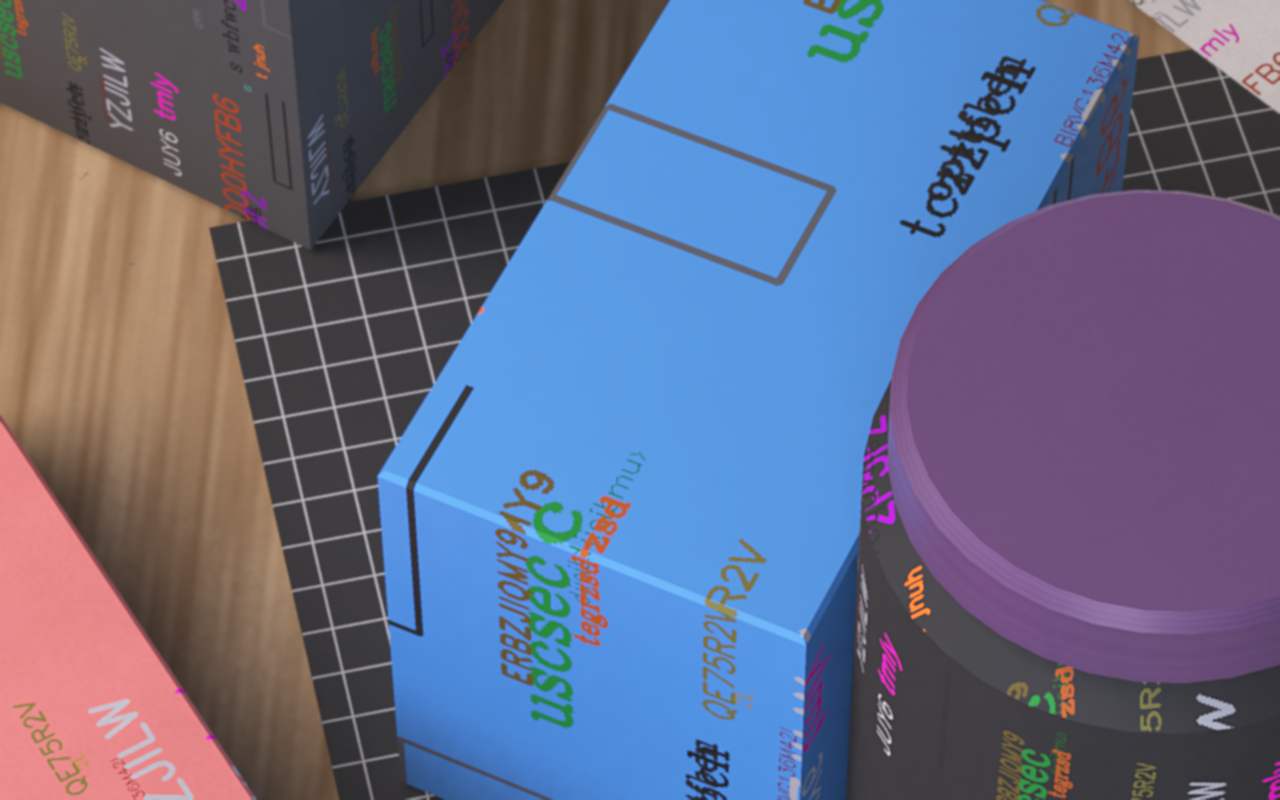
- Is distance camera to the box located at [710, 392] smaller than 2000 mm? (yes/no)
- yes
- How distant is point [505, 234] from the box located at [710, 392], in mm?
- 124 mm
- Along the viewing direction, how far away is point [855, 15], in mm?
- 779 mm
